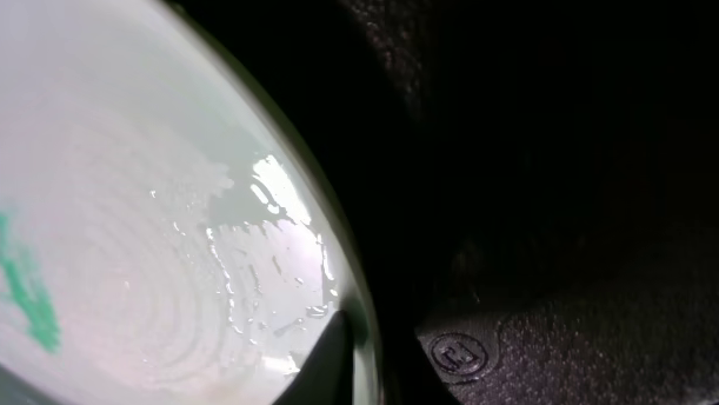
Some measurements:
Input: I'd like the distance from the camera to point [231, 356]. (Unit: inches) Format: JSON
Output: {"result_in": 4.5}
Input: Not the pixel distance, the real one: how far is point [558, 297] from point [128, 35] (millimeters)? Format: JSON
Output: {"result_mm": 108}
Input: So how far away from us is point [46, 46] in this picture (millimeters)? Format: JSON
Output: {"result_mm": 86}
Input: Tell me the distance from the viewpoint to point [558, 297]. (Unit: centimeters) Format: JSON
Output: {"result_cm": 8.4}
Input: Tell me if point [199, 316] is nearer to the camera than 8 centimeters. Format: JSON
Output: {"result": false}
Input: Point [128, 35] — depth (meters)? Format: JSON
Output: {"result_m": 0.079}
